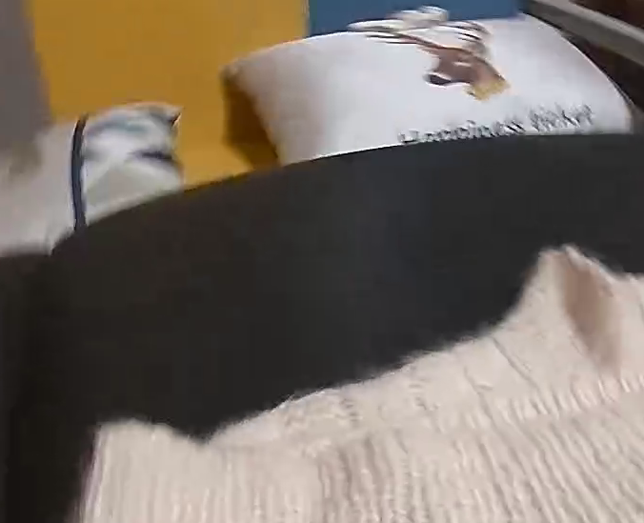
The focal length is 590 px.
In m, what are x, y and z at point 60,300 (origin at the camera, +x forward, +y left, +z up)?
(0.261, 0.124, -0.012)

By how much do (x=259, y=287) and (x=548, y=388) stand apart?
0.135 meters

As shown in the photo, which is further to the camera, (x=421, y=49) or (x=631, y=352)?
(x=421, y=49)

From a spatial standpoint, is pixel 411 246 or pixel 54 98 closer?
pixel 411 246

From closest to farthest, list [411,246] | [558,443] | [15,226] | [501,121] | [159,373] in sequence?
1. [558,443]
2. [159,373]
3. [411,246]
4. [15,226]
5. [501,121]

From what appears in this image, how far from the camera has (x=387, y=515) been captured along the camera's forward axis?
11.7 cm

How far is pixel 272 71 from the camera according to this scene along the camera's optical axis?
0.780 m

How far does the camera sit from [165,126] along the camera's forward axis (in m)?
0.766

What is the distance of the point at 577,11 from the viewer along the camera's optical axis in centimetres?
86.3

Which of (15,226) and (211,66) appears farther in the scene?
(211,66)

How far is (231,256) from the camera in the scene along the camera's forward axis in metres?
0.270

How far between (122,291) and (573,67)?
75.0 cm

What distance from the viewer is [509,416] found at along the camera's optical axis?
140 mm

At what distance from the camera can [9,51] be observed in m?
0.758

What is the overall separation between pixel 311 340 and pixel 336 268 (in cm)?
4.6

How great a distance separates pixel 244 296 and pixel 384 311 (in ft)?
0.193

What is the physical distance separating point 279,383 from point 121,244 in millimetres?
139

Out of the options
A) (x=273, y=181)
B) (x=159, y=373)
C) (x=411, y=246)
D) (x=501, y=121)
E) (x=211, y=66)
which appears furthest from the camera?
(x=211, y=66)

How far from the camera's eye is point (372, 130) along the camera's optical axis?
2.245ft

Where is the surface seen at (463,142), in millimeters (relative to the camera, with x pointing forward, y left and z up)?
(359, -86, 78)

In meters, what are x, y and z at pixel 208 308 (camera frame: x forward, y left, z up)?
(0.240, 0.047, -0.018)

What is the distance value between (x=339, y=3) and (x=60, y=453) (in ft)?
2.722

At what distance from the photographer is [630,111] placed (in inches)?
29.91
